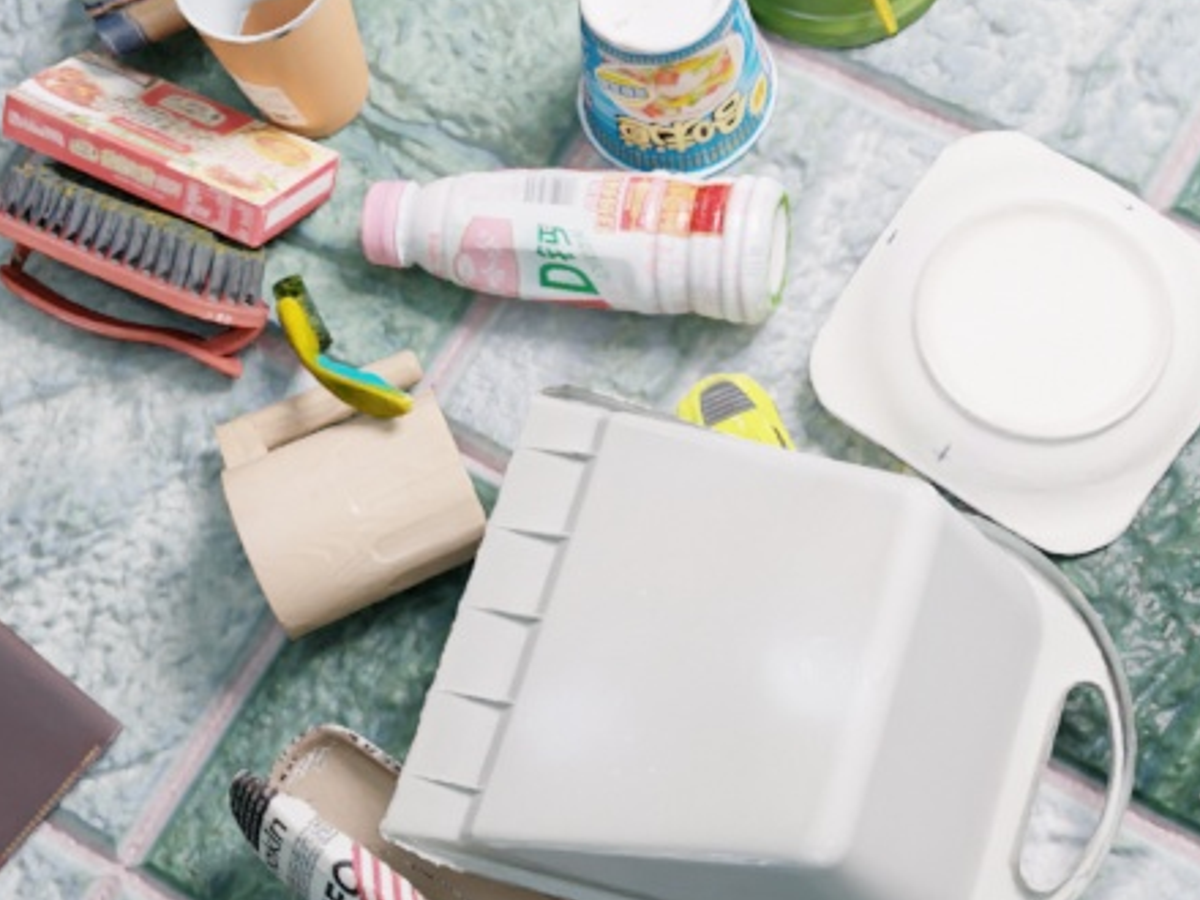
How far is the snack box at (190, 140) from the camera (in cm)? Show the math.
Endpoints: (16, 85), (316, 208)
Real size ≈ 15.9 cm
Apparent size = √((316 − 16)² + (208 − 85)²) = 324 px
Focal length ≈ 2500 px
Depth = focal length × real size / apparent size = 2500 × 15.9 / 324 = 122.7 cm
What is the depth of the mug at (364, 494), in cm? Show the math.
Endpoints: (237, 539), (456, 445)
Real size ≈ 11.0 cm
Apparent size = √((456 − 237)² + (539 − 445)²) = 238 px
Depth = focal length × real size / apparent size = 2500 × 11.0 / 238 = 115.5 cm
